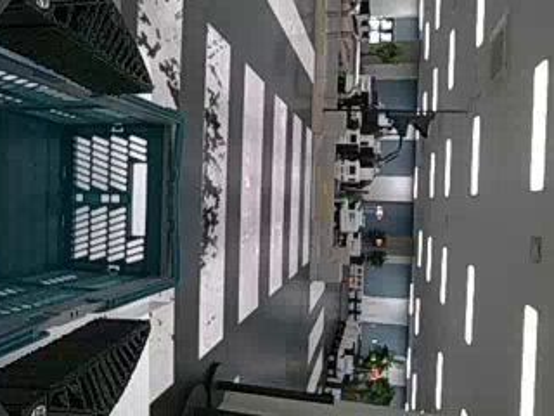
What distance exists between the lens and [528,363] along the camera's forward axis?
142.01 inches

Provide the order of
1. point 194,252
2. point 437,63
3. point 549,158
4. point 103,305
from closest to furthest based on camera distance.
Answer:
point 103,305, point 194,252, point 549,158, point 437,63

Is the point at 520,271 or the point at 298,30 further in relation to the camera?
the point at 298,30

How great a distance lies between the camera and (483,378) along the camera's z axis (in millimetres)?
4987

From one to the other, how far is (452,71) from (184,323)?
7.829m

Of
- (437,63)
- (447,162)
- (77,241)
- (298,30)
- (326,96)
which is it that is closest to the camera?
(77,241)

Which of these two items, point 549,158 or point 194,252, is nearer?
point 194,252

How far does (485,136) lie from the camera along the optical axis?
5.494 m

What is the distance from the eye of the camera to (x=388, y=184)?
1410.7 cm

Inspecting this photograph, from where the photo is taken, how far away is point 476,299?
5.599 meters

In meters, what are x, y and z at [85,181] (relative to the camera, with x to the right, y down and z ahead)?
(-0.243, -0.034, 0.487)

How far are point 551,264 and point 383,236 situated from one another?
34.103ft

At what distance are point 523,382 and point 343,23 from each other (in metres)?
5.956

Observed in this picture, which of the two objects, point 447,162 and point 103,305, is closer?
point 103,305

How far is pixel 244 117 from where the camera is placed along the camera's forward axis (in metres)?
3.238

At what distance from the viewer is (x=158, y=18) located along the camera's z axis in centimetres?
196.1

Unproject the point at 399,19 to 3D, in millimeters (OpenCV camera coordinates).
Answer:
(4443, -6843, 13372)

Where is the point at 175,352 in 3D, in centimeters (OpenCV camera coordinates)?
(-60.1, 86.3, 226.0)

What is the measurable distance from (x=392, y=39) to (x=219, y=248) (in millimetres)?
13238

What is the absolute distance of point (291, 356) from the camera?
549.7 centimetres

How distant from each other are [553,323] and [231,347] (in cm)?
282.0

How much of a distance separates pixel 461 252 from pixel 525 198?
3022mm

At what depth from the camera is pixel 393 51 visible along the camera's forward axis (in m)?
13.373
